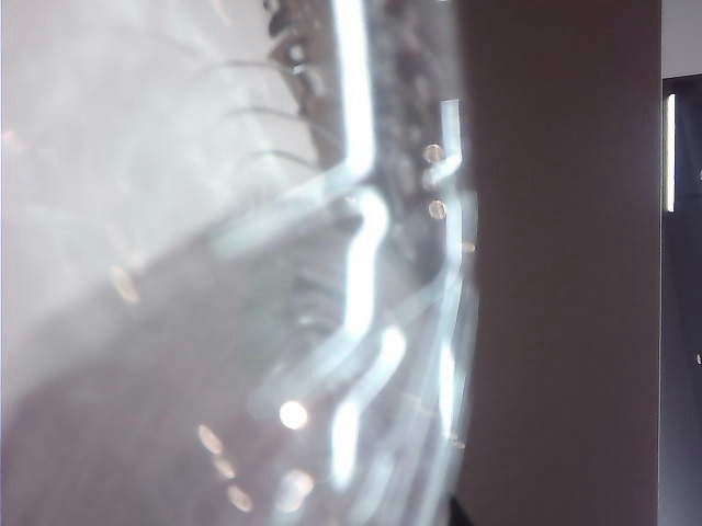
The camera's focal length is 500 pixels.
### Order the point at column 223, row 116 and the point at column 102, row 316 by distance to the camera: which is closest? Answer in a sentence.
It's the point at column 102, row 316.

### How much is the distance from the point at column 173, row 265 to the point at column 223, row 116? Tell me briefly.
About 13 cm, straight-line.

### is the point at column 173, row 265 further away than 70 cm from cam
no

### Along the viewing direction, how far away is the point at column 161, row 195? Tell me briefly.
Maybe 39 cm.

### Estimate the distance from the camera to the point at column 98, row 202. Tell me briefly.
36 cm from the camera.

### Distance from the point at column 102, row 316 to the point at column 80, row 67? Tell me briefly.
Around 17 cm, point to point.

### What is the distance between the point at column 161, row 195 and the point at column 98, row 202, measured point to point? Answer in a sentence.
They're about 5 cm apart.

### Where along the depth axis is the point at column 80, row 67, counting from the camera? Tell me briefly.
Depth: 35 cm.

